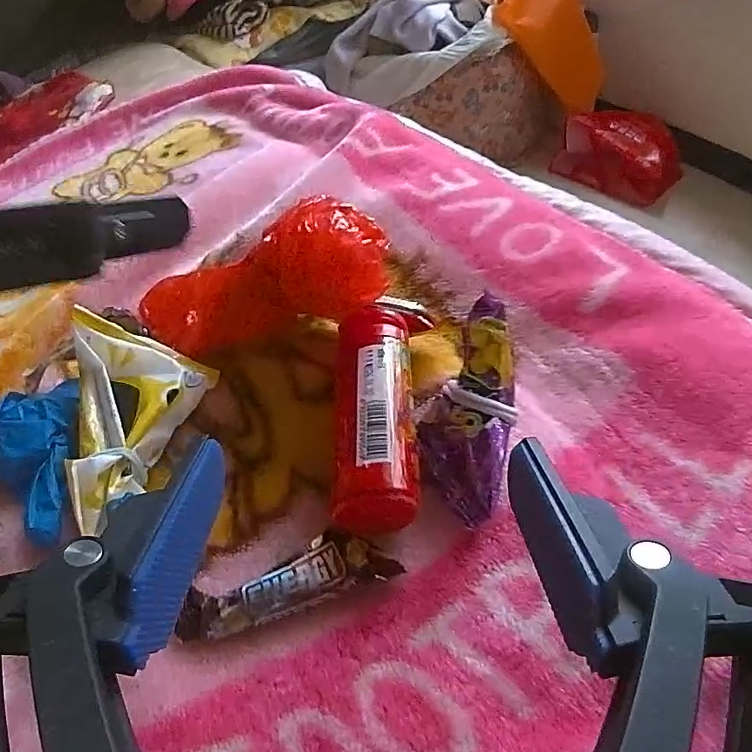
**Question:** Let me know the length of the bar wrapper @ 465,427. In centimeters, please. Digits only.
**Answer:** 8.0

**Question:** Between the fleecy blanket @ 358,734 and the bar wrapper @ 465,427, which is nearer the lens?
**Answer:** fleecy blanket

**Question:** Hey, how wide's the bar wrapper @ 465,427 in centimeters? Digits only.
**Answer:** 3.2

